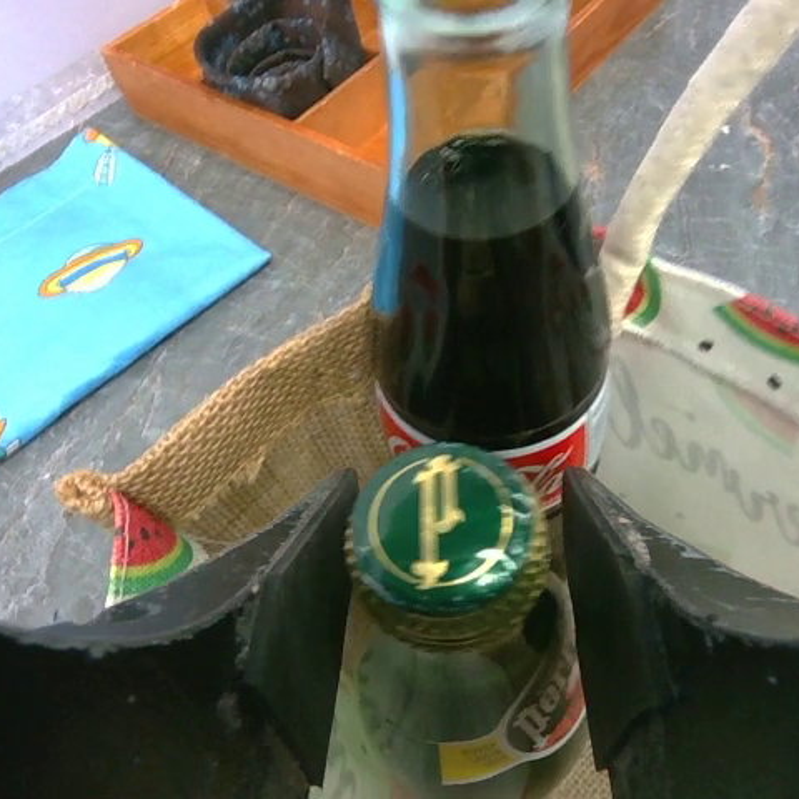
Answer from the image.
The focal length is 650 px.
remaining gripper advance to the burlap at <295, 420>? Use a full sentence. Counting only the direction the gripper points, the burlap at <295, 420> is ahead of the jaw tips by 20 millimetres.
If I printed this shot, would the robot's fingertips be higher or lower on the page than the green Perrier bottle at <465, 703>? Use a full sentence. In the shot, the robot's fingertips appear higher than the green Perrier bottle at <465, 703>.
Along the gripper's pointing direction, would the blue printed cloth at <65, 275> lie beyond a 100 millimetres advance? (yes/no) Yes
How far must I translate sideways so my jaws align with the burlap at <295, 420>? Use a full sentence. The lateral offset of the burlap at <295, 420> from the gripper fingertips is 41 millimetres to the left.
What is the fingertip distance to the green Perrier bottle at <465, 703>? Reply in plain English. Straight-line range from the fingertips to the green Perrier bottle at <465, 703>: 47 millimetres.
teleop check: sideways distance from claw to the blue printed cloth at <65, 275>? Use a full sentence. In the left-right direction, the blue printed cloth at <65, 275> is displaced from the claw by 223 millimetres to the left.
